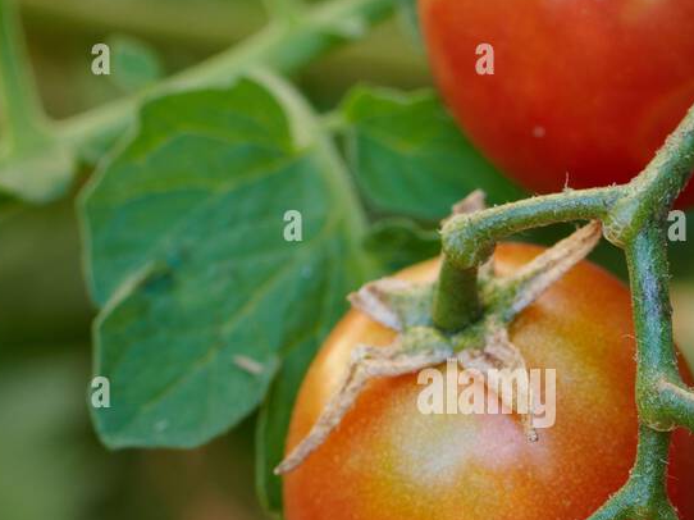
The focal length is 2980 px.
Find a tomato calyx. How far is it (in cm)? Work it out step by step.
Position in the image: (442, 343)
Opposite edges: (274, 468), (598, 233)
Span in the image = √((598 − 274)² + (468 − 233)²) = 400 px
Physical span ≈ 4.6 cm
Distance = focal length × physical span / span in the image = 2980 × 4.6 / 400 = 34.3 cm
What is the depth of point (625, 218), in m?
0.320
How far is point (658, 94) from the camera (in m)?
0.362
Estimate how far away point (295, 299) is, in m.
0.382
